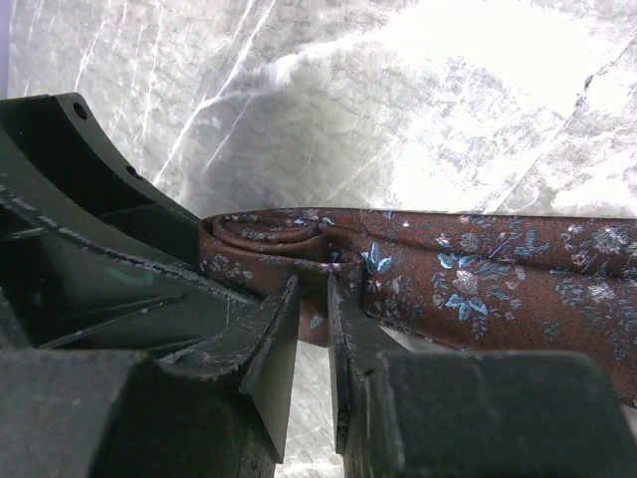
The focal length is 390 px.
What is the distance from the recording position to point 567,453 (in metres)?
0.028

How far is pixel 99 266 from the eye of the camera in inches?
5.29

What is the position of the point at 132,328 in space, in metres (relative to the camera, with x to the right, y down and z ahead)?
(-0.072, 0.034, 0.144)

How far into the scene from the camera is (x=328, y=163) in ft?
0.560

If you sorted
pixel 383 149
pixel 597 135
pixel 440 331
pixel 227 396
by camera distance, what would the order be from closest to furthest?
1. pixel 227 396
2. pixel 597 135
3. pixel 440 331
4. pixel 383 149

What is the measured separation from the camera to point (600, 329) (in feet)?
0.322

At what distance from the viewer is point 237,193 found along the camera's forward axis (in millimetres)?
212

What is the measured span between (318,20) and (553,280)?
0.135 meters

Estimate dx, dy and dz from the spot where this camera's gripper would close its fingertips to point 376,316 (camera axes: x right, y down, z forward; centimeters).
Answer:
(2.5, 1.2, 0.3)

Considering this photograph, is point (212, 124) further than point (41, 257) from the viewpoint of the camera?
Yes

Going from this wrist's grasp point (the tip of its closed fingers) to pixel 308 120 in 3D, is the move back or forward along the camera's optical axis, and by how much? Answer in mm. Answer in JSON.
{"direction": "forward", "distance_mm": 26}

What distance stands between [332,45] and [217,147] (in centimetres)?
9.0

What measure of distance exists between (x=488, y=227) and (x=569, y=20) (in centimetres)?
6.3

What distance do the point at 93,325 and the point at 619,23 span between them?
18.8cm

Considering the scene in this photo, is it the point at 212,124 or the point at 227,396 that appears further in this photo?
the point at 212,124

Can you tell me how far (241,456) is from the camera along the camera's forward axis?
66 mm

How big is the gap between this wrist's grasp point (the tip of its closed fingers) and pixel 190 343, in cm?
5.3

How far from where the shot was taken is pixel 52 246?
128 mm

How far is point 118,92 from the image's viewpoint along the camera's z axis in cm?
28.0

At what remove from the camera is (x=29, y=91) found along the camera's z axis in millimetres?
397

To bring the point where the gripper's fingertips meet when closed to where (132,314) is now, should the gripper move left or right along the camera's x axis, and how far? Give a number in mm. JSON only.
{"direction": "left", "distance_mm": 65}

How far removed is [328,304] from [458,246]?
0.047m

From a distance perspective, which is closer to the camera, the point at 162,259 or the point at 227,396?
the point at 227,396

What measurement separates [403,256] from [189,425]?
105 millimetres

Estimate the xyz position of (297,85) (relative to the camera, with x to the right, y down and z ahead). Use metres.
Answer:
(-0.013, -0.069, 0.176)

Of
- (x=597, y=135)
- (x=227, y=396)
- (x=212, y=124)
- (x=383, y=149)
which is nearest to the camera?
(x=227, y=396)

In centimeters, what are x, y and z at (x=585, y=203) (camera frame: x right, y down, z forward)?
(7.6, -1.0, 11.4)
